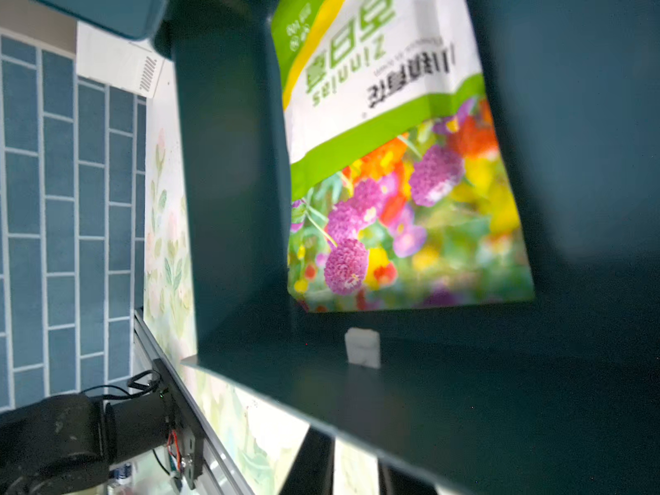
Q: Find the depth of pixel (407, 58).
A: approximately 9.9 cm
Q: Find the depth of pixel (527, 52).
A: approximately 7.8 cm
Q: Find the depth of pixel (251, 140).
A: approximately 16.5 cm
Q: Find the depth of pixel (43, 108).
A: approximately 49.7 cm
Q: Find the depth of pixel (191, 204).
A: approximately 14.4 cm
